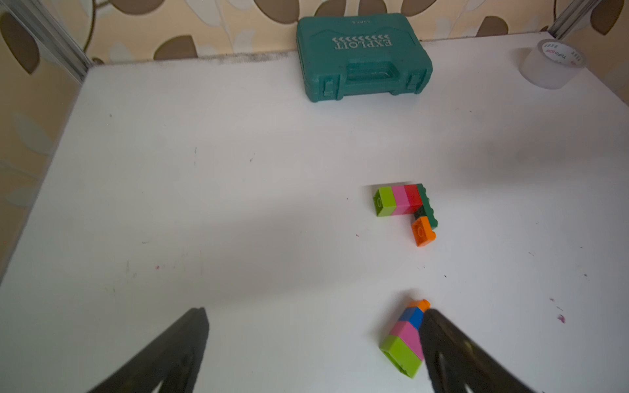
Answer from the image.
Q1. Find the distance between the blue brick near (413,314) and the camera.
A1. 253 mm

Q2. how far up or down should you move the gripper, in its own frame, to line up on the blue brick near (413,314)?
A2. 141 mm down

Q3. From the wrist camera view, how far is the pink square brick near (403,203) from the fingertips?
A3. 247 mm

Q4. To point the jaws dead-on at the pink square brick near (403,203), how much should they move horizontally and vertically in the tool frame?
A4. 126 mm right / 59 mm down

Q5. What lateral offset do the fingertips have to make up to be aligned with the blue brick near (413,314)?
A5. 118 mm right

